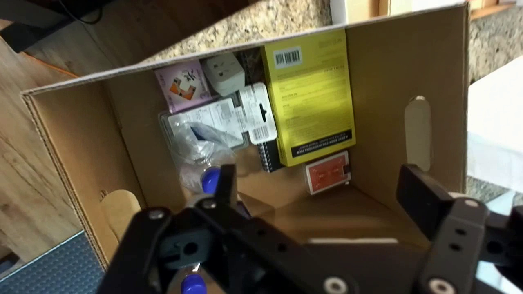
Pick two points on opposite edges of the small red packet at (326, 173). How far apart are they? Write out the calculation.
True span ≈ 9.0 cm
Opposite edges: (307, 180), (349, 165)
Span in the image = √((349 − 307)² + (180 − 165)²) = 45 px
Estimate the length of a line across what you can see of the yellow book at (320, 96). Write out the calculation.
True span ≈ 14.3 cm
Opposite edges: (271, 105), (350, 91)
Span in the image = √((350 − 271)² + (105 − 91)²) = 80 px
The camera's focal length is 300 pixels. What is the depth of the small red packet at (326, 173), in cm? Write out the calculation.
Depth = focal length × true span / span in the image = 300 × 9.0 / 45 = 60.0 cm
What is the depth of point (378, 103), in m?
0.460
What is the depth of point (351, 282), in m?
0.070
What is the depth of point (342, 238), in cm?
46.9
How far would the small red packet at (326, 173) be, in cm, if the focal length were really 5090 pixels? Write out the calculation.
Depth = focal length × true span / span in the image = 5090 × 9.0 / 45 = 1018.0 cm
